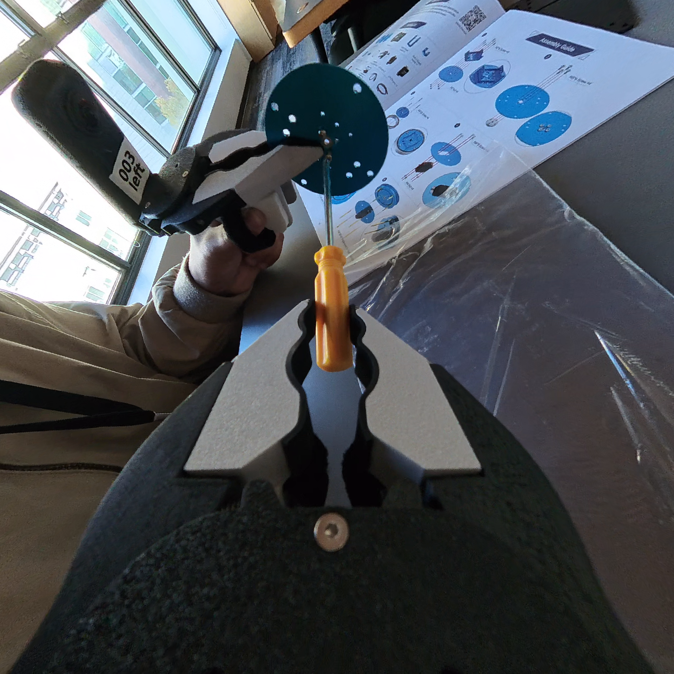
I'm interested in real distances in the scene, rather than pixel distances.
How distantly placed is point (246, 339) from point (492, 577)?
0.950ft

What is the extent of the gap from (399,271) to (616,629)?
218 millimetres

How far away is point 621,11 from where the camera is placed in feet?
0.76

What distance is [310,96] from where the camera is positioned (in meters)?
0.16

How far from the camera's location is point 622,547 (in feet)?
0.39

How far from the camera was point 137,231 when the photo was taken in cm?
195.4

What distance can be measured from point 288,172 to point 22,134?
2349mm

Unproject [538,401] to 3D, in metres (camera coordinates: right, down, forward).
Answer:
(0.109, 0.035, 0.154)

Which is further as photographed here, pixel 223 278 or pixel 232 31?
pixel 232 31

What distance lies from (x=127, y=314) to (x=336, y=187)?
0.35 metres

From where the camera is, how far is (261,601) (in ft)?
0.14

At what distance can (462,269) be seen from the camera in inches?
8.21

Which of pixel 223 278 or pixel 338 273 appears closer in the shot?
pixel 338 273

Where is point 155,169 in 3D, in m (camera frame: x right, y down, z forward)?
(-1.454, -1.345, 2.263)

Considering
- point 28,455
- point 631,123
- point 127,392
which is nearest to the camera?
point 631,123

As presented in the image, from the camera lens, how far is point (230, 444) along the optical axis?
0.226ft

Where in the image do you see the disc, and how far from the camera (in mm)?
(346, 110), 165 mm

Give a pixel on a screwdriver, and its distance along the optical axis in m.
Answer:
(331, 310), 0.139 m

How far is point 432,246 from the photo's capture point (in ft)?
0.76
